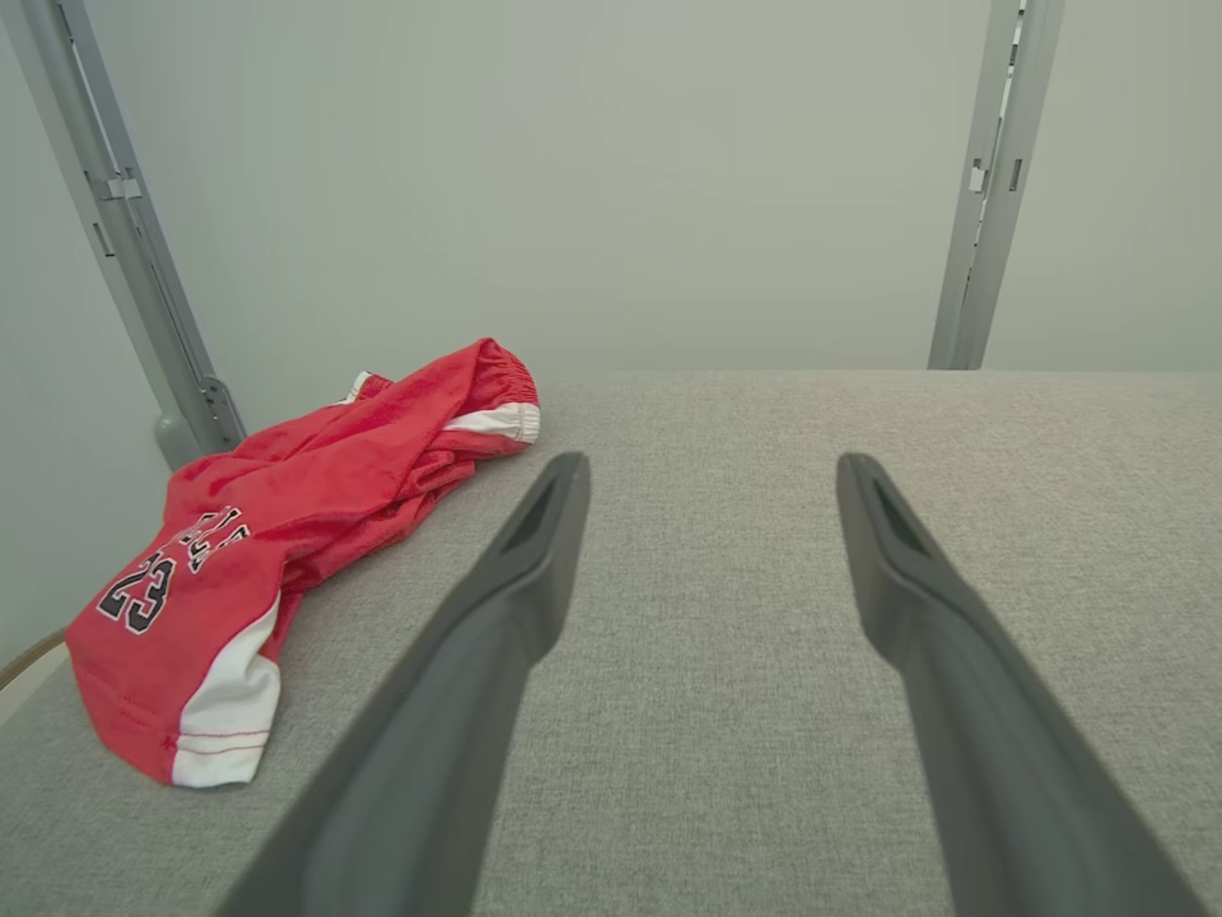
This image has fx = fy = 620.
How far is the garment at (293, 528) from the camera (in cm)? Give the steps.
True span ≈ 23.0 cm
Opposite edges: (110, 749), (433, 361)
Span in pixels = √((433 - 110)² + (749 - 361)²) = 505 px
Distance = focal length · true span / span in pixels = 620 · 23.0 / 505 = 28.2 cm
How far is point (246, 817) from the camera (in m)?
0.202
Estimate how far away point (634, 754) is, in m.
0.218
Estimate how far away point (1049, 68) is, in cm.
65.1
